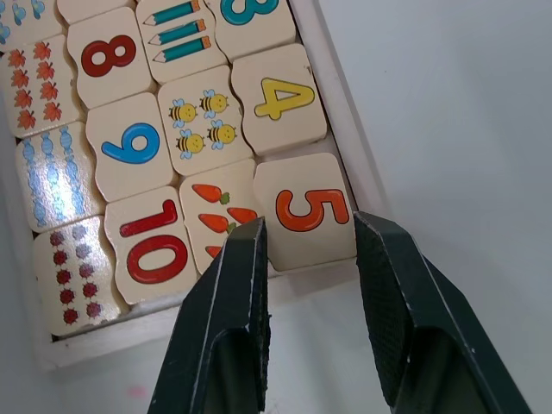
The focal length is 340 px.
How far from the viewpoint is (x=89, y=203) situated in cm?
11.7

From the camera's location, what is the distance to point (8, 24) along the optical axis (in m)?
0.129

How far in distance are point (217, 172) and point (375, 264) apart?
0.061m

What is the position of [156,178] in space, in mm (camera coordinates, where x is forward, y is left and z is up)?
(115, 41, 9)

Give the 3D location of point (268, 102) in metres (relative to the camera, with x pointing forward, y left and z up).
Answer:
(0.114, 0.002, 0.035)

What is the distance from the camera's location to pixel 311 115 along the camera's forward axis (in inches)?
4.45

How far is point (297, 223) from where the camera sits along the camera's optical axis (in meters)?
0.102

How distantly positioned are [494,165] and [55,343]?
162 mm

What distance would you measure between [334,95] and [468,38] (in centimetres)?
5.1

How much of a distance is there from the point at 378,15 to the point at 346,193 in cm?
6.7

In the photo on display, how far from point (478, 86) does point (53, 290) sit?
0.535ft

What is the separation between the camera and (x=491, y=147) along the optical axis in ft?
0.359

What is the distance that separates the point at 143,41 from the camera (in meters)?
0.122

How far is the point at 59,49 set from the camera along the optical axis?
0.410 feet

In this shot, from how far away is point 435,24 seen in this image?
0.115 m

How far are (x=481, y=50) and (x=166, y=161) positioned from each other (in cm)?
11.6

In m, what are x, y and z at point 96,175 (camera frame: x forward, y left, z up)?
(0.118, 0.063, 0.010)

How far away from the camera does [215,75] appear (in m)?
0.118
